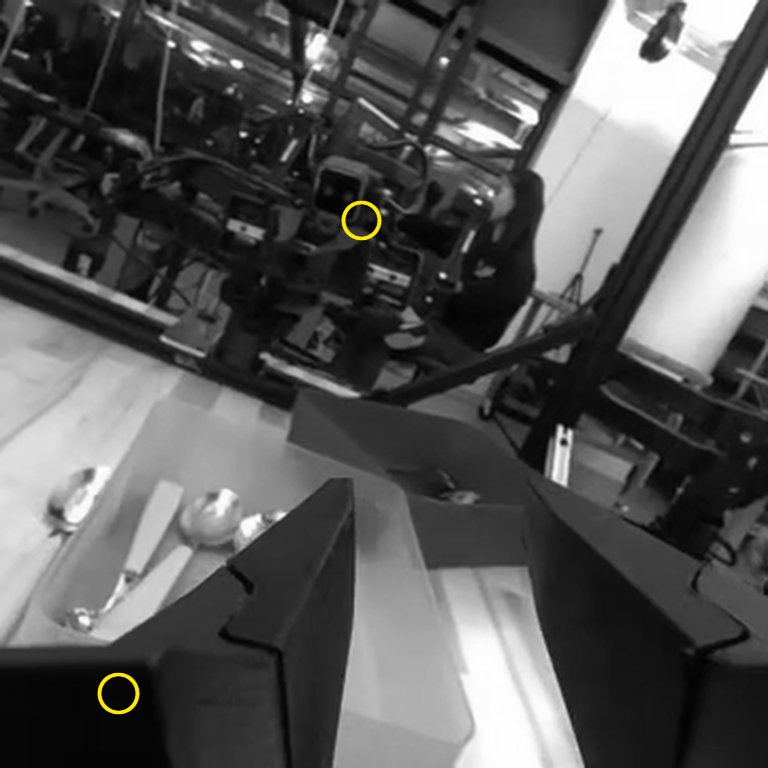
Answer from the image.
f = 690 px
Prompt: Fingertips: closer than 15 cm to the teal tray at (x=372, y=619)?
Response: Nope.

